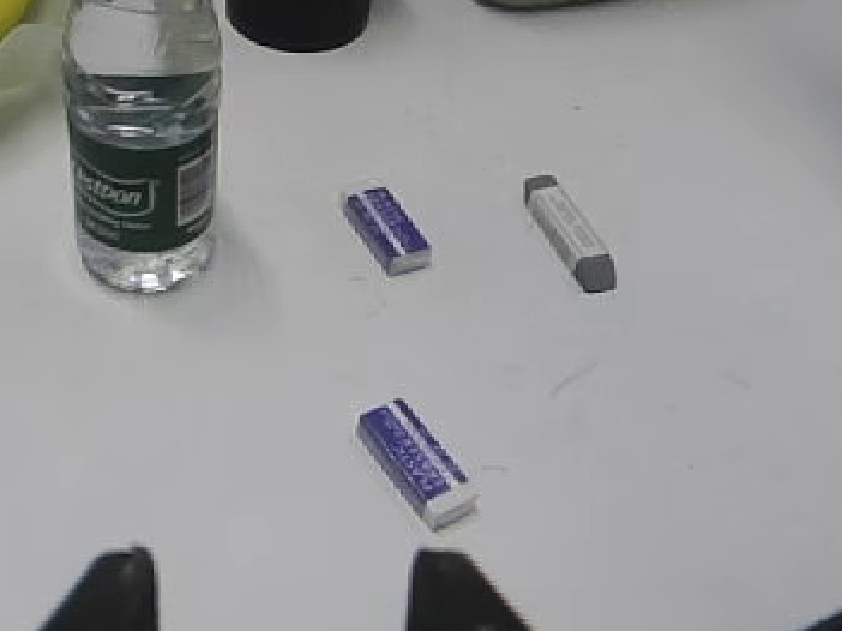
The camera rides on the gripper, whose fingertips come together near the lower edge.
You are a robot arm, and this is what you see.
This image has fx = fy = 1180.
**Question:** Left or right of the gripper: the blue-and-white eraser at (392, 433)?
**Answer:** Right

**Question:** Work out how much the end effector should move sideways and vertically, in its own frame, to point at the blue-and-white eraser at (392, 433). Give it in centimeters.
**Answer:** Right by 4.7 cm; down by 12.1 cm

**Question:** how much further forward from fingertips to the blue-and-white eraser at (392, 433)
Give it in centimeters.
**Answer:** 28.7 cm

